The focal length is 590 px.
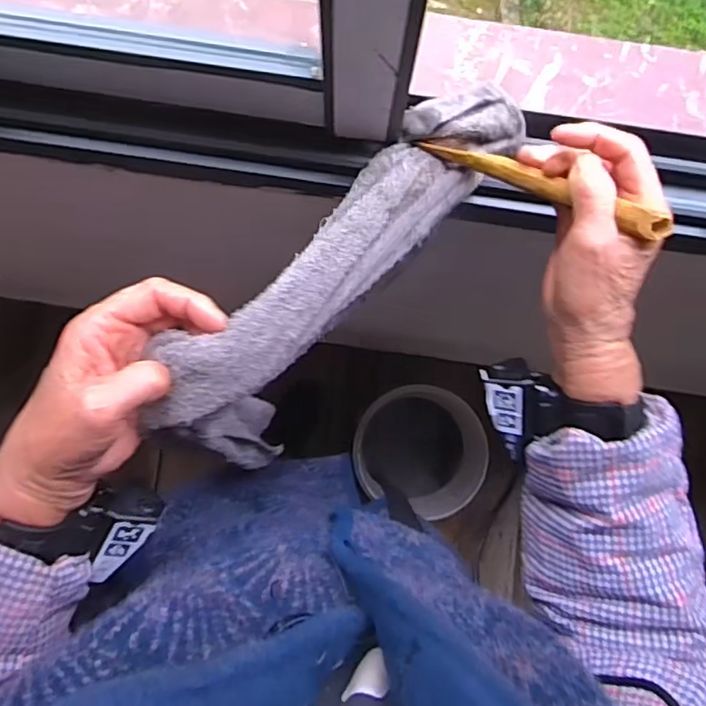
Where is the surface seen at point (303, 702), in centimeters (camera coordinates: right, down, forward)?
(-1.9, 13.2, 22.6)

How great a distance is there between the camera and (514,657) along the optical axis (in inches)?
11.88

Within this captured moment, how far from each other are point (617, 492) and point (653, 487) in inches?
1.04

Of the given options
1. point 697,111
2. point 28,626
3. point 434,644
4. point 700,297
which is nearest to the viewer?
point 434,644

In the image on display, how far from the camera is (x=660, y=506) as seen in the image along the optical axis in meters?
0.355

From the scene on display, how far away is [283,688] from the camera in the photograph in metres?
0.213

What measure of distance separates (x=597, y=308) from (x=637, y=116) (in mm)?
217

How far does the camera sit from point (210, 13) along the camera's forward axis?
1.510ft

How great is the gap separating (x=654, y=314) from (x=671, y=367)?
0.158 m

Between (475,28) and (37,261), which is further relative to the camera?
(37,261)

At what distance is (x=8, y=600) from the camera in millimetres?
314

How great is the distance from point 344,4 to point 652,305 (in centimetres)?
151.1

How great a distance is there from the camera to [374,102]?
378 mm

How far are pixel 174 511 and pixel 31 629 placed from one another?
0.741 ft

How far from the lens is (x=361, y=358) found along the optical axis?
4.667 ft

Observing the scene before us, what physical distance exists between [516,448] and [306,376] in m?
1.082

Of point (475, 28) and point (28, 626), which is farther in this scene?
point (475, 28)

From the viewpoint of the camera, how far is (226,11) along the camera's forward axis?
1.514 feet

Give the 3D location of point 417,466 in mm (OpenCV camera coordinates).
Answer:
(132, 233, 1217)

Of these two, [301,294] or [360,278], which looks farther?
[360,278]

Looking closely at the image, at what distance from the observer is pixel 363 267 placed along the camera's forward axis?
1.268 feet

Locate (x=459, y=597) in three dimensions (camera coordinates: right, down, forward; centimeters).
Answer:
(6.2, 14.3, 34.6)

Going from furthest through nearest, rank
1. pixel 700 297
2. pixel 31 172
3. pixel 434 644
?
pixel 31 172, pixel 700 297, pixel 434 644
